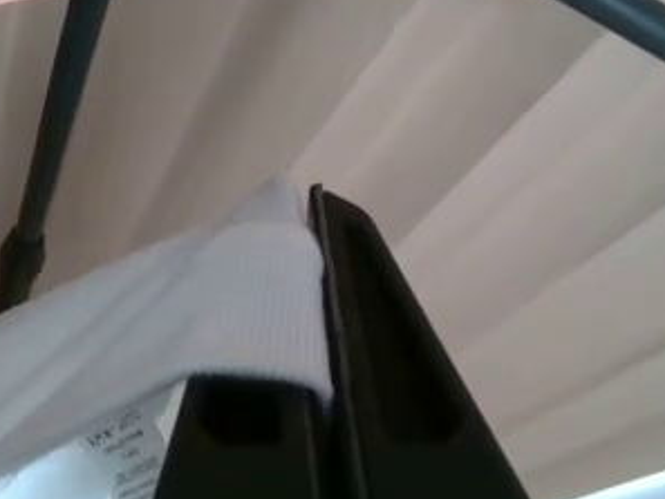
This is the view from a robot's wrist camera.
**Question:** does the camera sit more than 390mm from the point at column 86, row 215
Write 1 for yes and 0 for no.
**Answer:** 1

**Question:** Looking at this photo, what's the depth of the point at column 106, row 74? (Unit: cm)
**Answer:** Somewhere near 74.7cm.

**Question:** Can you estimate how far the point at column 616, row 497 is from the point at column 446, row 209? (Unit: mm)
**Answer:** I'd say 772mm.

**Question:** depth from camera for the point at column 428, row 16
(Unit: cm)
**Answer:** 64.7cm.

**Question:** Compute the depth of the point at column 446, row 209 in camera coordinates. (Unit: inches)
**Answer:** The point at column 446, row 209 sits about 33.1in away.

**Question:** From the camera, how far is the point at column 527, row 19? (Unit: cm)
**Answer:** Somewhere near 63.6cm.

